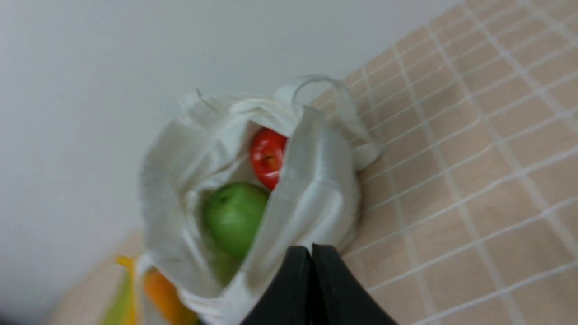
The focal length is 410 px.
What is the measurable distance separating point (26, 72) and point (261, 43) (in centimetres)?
31.8

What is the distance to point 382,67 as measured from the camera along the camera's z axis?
551mm

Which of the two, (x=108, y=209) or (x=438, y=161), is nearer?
(x=438, y=161)

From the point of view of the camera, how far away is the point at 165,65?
55.3 cm

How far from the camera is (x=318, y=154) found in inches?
13.08

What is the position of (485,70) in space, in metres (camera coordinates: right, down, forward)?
(0.206, -0.101, 0.431)

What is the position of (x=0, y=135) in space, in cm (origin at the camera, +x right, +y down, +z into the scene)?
(-43.2, -4.7, 61.5)

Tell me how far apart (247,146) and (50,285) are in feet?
2.17

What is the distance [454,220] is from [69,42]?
0.50 m

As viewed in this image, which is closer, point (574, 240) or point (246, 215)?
point (574, 240)

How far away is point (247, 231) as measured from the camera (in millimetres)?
391

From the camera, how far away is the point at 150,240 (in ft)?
1.21

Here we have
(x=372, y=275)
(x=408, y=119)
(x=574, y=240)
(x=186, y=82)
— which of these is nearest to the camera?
(x=574, y=240)

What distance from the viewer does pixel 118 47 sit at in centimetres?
53.3

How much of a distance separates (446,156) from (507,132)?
0.05 m

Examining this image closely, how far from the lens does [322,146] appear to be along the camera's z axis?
1.093 feet

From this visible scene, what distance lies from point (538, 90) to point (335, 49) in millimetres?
256

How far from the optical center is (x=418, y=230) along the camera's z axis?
335 mm

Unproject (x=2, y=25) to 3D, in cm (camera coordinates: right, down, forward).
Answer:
(-35.6, -17.6, 50.6)

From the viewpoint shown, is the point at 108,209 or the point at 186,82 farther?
the point at 108,209

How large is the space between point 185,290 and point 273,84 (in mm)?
331

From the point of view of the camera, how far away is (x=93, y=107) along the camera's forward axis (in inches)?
23.20

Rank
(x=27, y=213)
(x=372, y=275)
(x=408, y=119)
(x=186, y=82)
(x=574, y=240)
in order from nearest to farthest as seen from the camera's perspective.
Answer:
1. (x=574, y=240)
2. (x=372, y=275)
3. (x=408, y=119)
4. (x=186, y=82)
5. (x=27, y=213)
